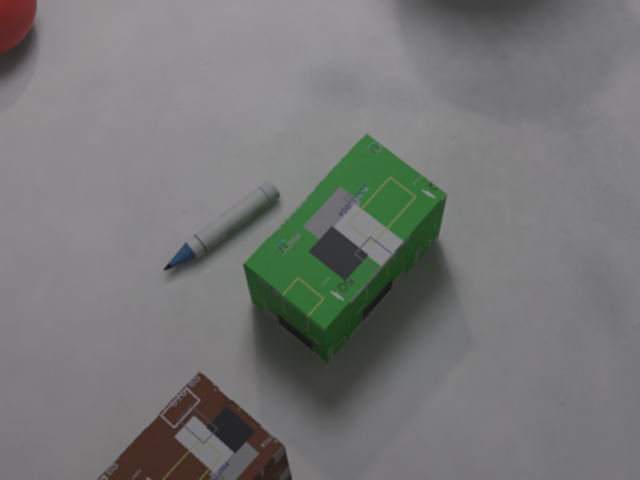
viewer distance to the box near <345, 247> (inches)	29.5
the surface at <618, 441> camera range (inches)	30.6
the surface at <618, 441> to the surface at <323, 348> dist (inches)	8.1
